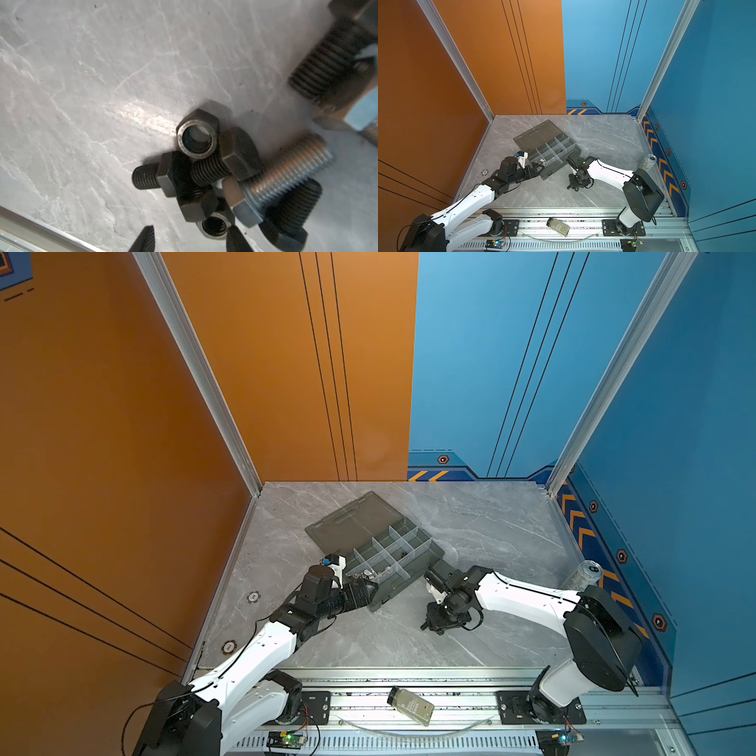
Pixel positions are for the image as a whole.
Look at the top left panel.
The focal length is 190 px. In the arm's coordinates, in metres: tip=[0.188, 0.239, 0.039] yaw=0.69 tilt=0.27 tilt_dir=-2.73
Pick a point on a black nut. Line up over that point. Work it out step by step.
Black nut: at (213, 227)
Where the gripper would land: (191, 224)
Gap right in the picture ≈ 0.011 m
Gap up in the picture ≈ -0.012 m
Picture right, in the arm's axes = (cos(yaw), sin(yaw)) = (cos(0.69), sin(0.69)) = (0.771, 0.637)
Picture up, in the arm's axes = (-sin(yaw), cos(yaw)) = (-0.637, 0.771)
Move = gap right × picture right + gap up × picture up = 0.011 × (0.771, 0.637) + (-0.012) × (-0.637, 0.771) = (0.016, -0.002) m
New position = tip + move = (0.188, 0.239) + (0.016, -0.002) = (0.204, 0.237) m
Length of the move = √(0.016² + (-0.002)²) = 0.016 m
Already lined up (within 0.02 m)? 0.016 < 0.02, so yes
